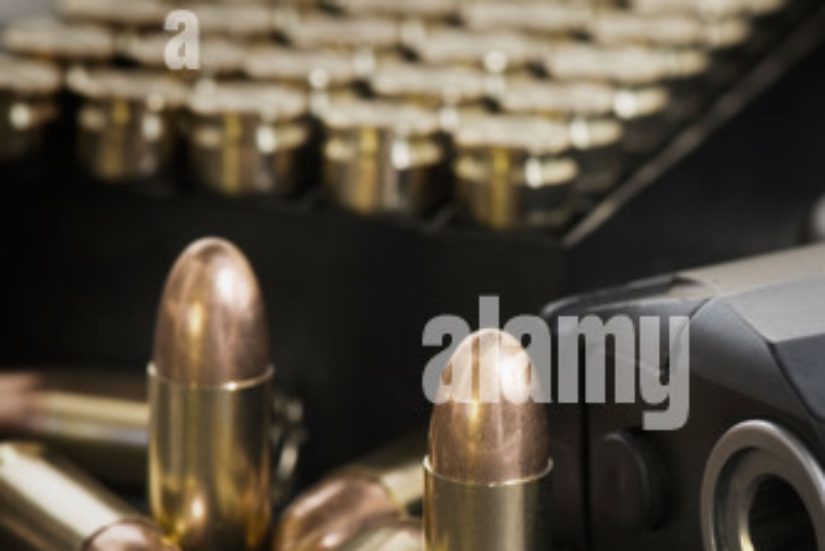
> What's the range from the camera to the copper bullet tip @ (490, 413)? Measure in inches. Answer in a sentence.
The camera is separated from the copper bullet tip @ (490, 413) by 9.0 in.
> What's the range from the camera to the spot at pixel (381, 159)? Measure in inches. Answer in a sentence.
The camera is separated from the spot at pixel (381, 159) by 11.1 in.
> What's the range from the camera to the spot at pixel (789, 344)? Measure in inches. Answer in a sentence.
The camera is separated from the spot at pixel (789, 344) by 8.9 in.
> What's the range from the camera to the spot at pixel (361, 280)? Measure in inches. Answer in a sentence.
The camera is separated from the spot at pixel (361, 280) by 11.1 in.
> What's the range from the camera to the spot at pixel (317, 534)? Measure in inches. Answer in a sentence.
The camera is separated from the spot at pixel (317, 534) by 9.9 in.
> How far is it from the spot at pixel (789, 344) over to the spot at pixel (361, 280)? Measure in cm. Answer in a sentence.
Between the spot at pixel (789, 344) and the spot at pixel (361, 280), the distance is 6.5 cm.
